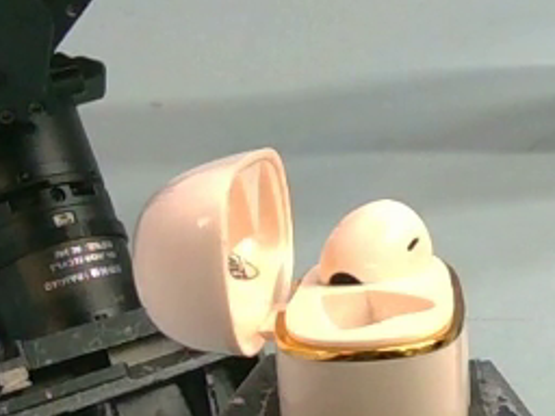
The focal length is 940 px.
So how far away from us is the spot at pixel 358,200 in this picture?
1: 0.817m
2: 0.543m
2
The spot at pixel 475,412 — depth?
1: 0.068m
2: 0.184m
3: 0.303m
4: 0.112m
4
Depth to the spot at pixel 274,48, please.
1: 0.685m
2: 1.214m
1
